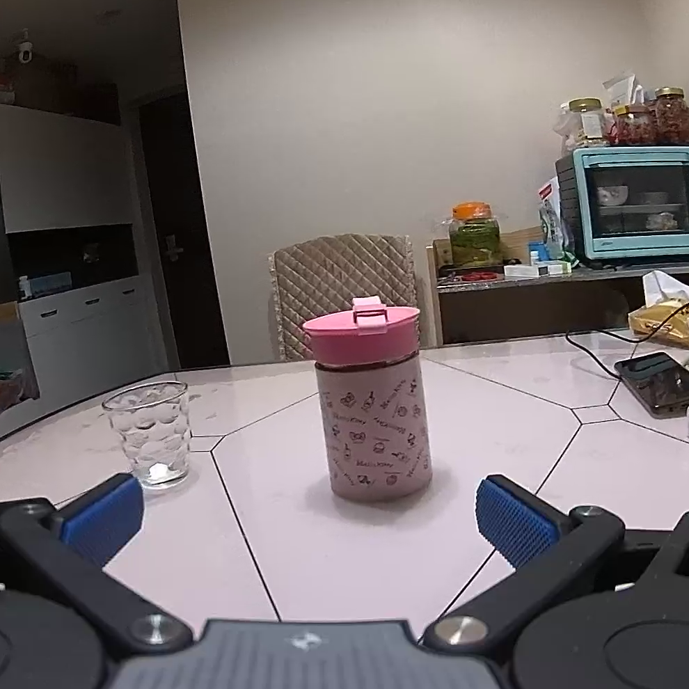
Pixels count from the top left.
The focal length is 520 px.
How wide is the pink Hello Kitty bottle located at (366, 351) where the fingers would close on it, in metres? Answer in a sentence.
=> For the pink Hello Kitty bottle located at (366, 351), the width is 0.079 m.
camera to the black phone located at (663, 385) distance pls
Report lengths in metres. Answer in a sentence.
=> The depth of the black phone located at (663, 385) is 0.459 m.
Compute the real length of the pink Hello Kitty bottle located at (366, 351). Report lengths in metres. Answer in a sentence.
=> End to end, the pink Hello Kitty bottle located at (366, 351) spans about 0.155 m.
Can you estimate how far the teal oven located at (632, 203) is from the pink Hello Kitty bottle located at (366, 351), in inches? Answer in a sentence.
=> distance from the pink Hello Kitty bottle located at (366, 351) to the teal oven located at (632, 203) is roughly 46.3 in
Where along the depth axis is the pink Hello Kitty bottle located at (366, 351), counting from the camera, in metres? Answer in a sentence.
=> From the viewpoint of this photo, the pink Hello Kitty bottle located at (366, 351) is 0.365 m away.
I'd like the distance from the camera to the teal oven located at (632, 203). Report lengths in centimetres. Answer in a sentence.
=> The camera sees the teal oven located at (632, 203) at a depth of 112.2 cm.
